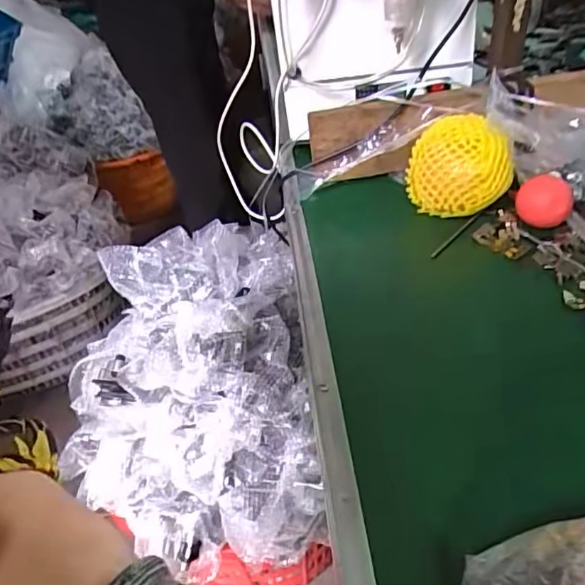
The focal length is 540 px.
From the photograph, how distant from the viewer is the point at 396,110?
0.59m

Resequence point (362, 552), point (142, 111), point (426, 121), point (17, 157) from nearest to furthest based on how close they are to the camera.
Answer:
point (362, 552) → point (426, 121) → point (17, 157) → point (142, 111)

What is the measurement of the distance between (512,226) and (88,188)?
119.3cm

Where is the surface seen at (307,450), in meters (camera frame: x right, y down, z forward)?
(0.021, 0.214, 0.737)

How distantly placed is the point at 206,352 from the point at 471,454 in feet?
1.18

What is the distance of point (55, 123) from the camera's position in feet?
6.76

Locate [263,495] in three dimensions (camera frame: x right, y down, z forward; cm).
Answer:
(-3.8, 26.5, 71.2)

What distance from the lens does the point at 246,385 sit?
720 millimetres

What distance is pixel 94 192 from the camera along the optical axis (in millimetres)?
1439

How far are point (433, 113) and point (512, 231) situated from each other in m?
0.16

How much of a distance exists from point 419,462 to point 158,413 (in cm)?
40.1

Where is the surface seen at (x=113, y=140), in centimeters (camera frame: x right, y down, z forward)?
(-66.7, -56.7, 202.4)

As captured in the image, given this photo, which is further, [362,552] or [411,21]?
[411,21]

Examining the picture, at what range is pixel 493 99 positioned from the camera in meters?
0.53

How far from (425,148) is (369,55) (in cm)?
16.4

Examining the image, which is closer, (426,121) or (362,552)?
(362,552)

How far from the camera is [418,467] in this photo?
443 mm

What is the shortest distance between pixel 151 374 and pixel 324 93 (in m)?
0.42

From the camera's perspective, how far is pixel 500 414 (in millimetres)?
435

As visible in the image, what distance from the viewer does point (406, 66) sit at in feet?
2.08

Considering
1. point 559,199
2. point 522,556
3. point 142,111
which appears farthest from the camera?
point 142,111

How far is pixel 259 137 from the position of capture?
0.76m

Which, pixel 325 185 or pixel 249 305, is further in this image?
pixel 249 305
